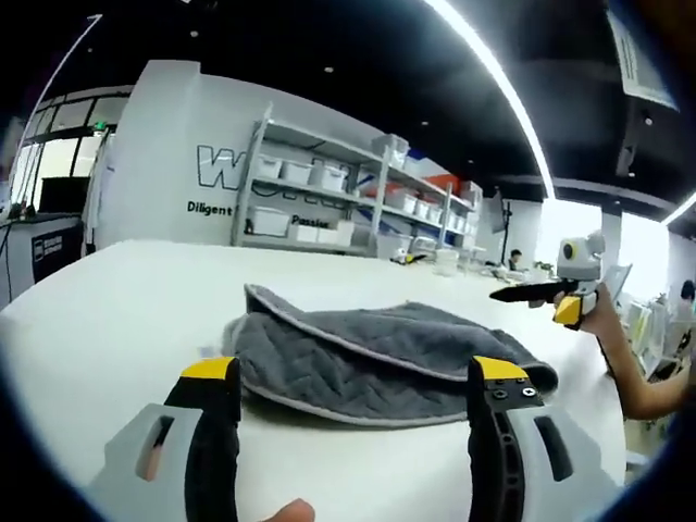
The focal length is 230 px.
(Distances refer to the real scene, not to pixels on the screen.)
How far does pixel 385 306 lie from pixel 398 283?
0.918 ft

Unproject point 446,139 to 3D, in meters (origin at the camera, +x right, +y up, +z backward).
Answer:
(1.533, 1.948, -3.159)

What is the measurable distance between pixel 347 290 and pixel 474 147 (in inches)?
153.16

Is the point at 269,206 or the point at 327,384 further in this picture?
the point at 269,206

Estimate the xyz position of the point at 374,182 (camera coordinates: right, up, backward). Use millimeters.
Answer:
(335, 1152, -3291)

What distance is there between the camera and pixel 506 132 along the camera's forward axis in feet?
7.972

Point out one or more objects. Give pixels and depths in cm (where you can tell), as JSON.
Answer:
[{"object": "white worktop", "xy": [120, 315]}, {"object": "grey towel", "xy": [381, 364], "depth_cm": 18.0}]

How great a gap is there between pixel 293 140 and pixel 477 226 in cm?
466.6

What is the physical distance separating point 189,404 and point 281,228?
2.396 meters

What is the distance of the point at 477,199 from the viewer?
451.8 centimetres

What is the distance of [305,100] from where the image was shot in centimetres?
248.6

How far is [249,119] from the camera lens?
2.153 meters

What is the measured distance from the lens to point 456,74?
1.633 meters

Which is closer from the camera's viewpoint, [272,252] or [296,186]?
[272,252]

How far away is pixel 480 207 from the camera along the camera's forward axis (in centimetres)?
470.4

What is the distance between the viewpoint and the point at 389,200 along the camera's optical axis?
3.231 metres

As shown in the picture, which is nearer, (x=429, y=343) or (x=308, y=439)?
(x=308, y=439)

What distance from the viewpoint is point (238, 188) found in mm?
2295
